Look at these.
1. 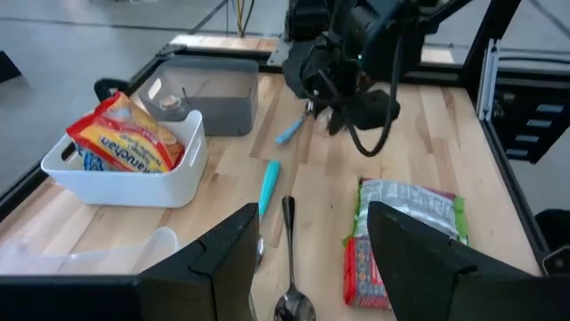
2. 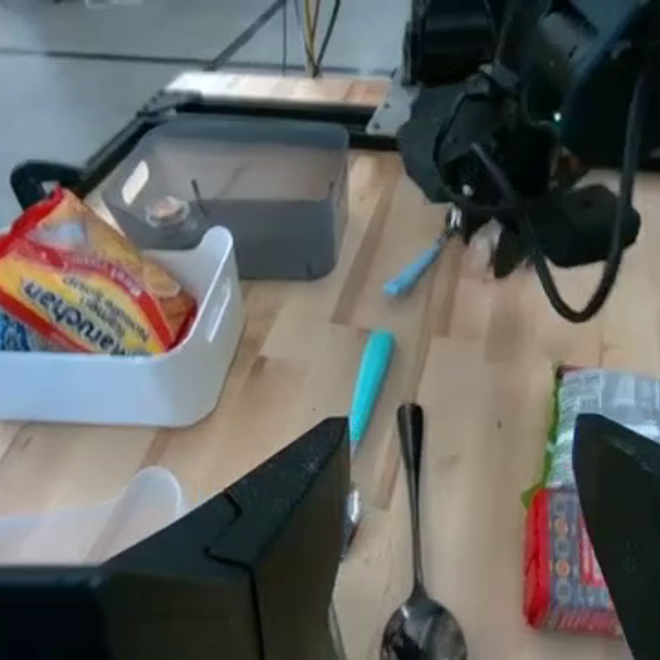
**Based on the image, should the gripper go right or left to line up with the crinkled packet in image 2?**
Left

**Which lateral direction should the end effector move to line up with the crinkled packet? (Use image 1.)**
Left

